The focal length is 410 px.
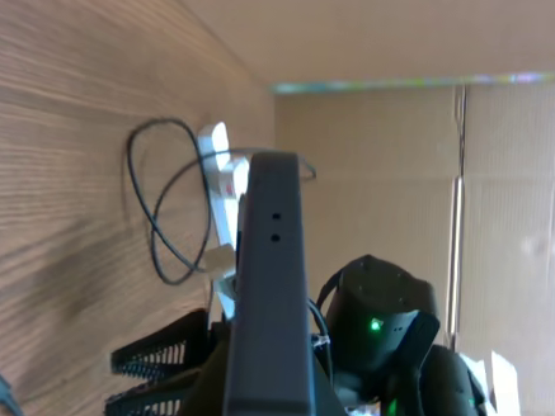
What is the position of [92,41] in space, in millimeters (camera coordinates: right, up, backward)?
(-161, 145, -347)

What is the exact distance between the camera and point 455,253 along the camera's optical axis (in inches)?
40.17

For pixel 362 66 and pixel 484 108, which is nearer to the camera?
pixel 362 66

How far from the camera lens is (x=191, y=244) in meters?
0.554

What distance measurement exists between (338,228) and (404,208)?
0.546 ft

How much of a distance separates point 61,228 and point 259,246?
0.276 metres

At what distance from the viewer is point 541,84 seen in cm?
96.0

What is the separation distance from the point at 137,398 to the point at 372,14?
56.7cm

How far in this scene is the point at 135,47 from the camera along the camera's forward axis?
0.416 meters

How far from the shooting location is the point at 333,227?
3.504 feet

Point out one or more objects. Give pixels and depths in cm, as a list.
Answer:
- slim black-edged phone (269, 306): 7.8 cm

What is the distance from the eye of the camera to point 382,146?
1037 mm

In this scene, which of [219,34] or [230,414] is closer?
[230,414]

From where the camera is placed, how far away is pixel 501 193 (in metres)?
0.991

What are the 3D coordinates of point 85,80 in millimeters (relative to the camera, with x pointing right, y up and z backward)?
(-163, 108, -339)

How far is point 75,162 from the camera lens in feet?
1.069

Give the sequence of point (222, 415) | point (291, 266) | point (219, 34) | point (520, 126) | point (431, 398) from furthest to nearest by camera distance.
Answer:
point (520, 126), point (219, 34), point (431, 398), point (291, 266), point (222, 415)

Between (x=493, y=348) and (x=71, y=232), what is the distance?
3.384 feet
